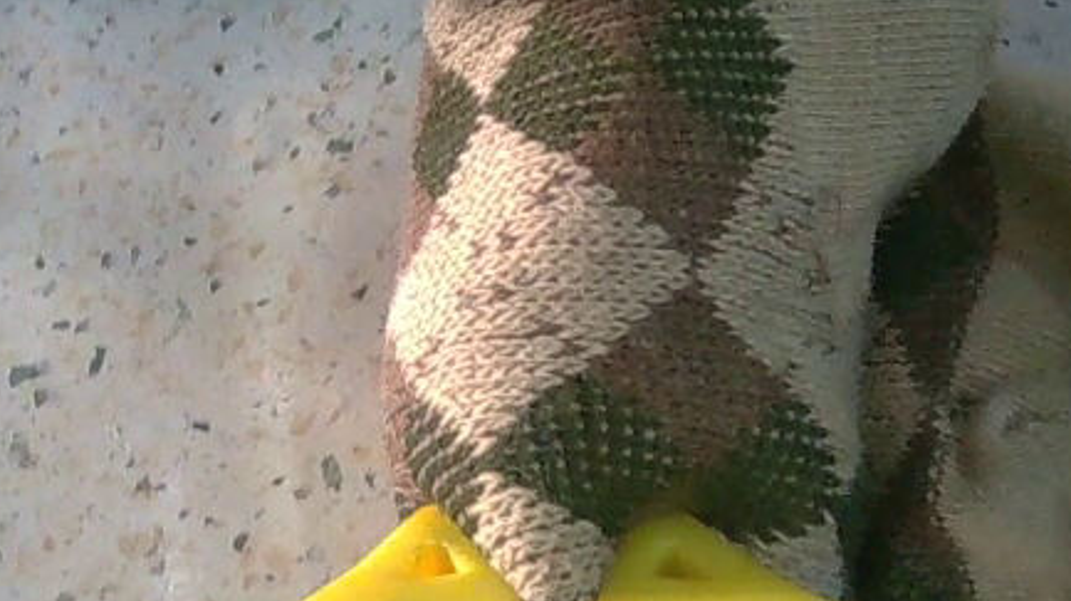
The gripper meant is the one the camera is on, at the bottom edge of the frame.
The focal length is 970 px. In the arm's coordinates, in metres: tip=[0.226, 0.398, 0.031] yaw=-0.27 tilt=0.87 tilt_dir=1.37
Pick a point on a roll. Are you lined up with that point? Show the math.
Roll: pixel (604, 260)
Going straight down, the gripper lands at: (588, 591)
Offset right in the image ≈ 0.004 m
Offset up in the image ≈ 0.025 m
Image right, in the arm's axes = (cos(yaw), sin(yaw)) = (cos(-0.27), sin(-0.27)) = (0.964, -0.267)
Image up, in the arm's axes = (-sin(yaw), cos(yaw)) = (0.267, 0.964)
Move = offset right · image right + offset up · image up = 0.004 · (0.964, -0.267) + 0.025 · (0.267, 0.964) = (0.011, 0.023) m
New position = tip + move = (0.226, 0.398) + (0.011, 0.023) = (0.237, 0.421) m
Distance to move = √(0.011² + 0.023²) = 0.025 m
Lined up (within 0.02 m)? 0.025 ≥ 0.02, so no
